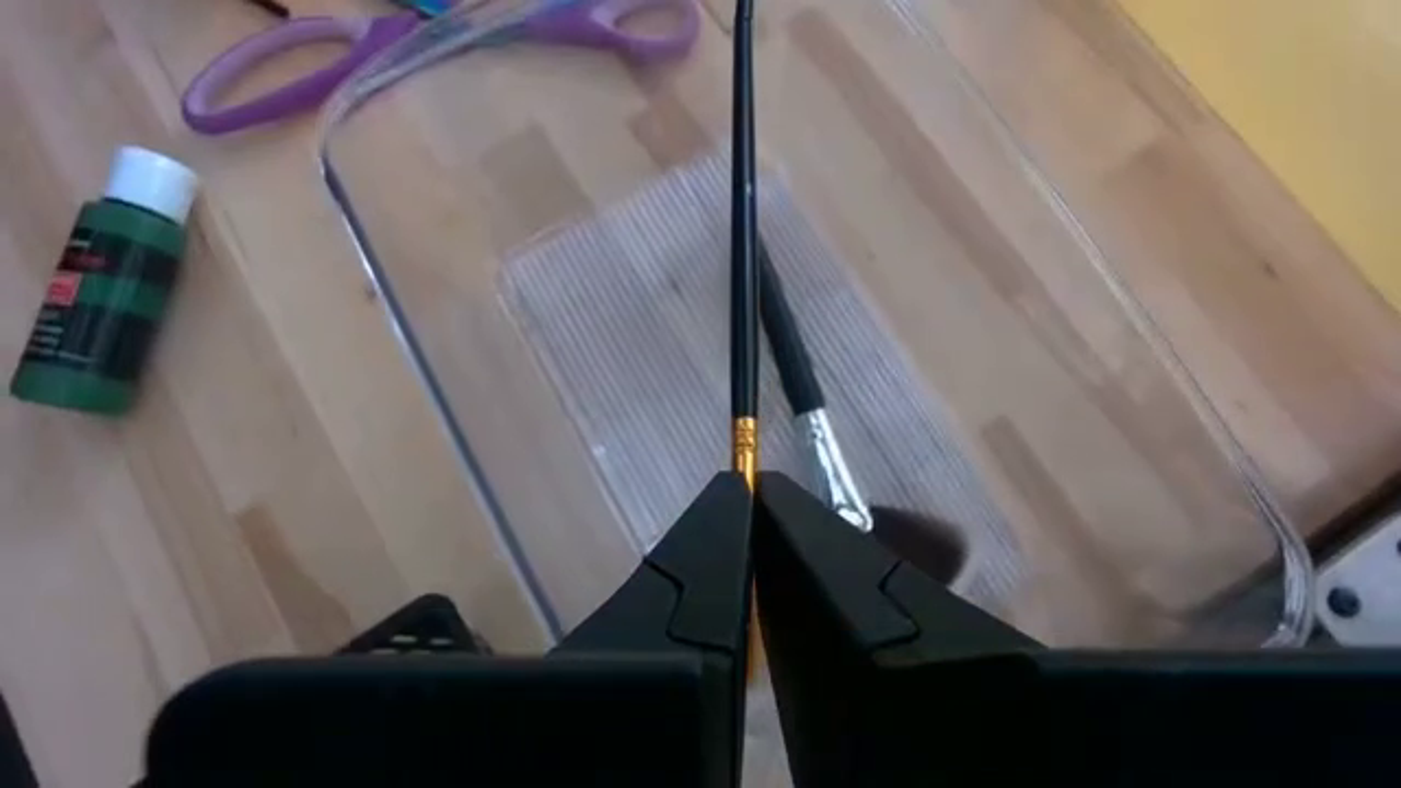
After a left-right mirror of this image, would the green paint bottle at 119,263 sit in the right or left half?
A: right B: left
A
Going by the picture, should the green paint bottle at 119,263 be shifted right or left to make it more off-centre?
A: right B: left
B
